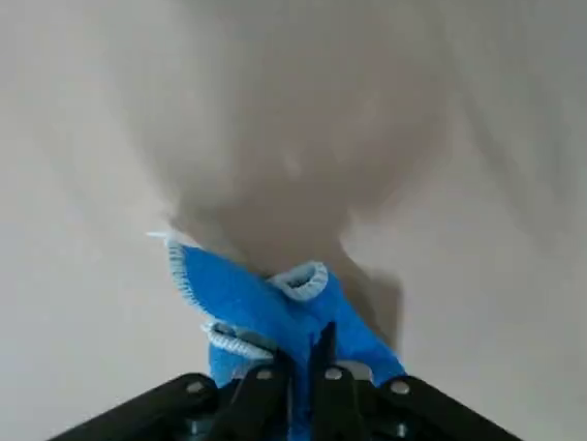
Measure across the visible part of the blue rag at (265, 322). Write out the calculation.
Physical size ≈ 5.3 cm
Opposite edges: (211, 368), (329, 270)
Size in pixels = sqrt((329 - 211)^2 + (368 - 270)^2) = 153 px
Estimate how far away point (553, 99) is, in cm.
15.5
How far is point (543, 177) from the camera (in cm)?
16.6
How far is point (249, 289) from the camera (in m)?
0.126
